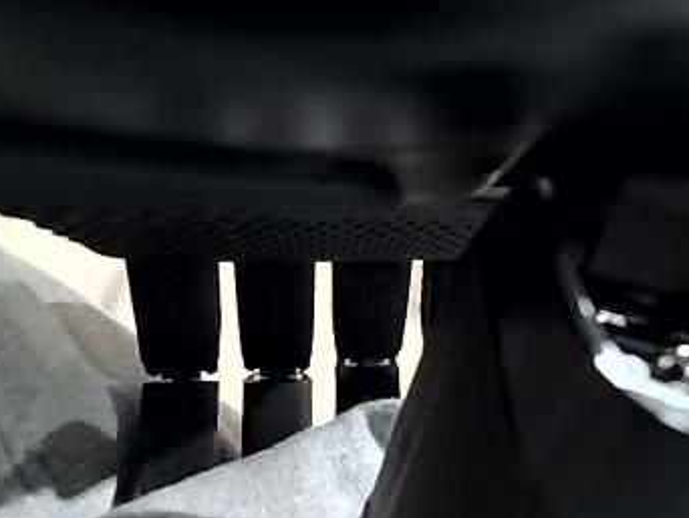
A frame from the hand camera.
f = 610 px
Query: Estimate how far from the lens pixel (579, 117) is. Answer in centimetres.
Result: The depth is 6cm.
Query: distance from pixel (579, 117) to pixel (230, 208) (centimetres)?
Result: It comes to 4cm.
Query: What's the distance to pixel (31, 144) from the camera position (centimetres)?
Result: I'd estimate 6cm.
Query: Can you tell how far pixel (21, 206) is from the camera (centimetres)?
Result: About 7cm.
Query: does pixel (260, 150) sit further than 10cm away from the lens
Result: No
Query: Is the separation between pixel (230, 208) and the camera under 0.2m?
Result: Yes
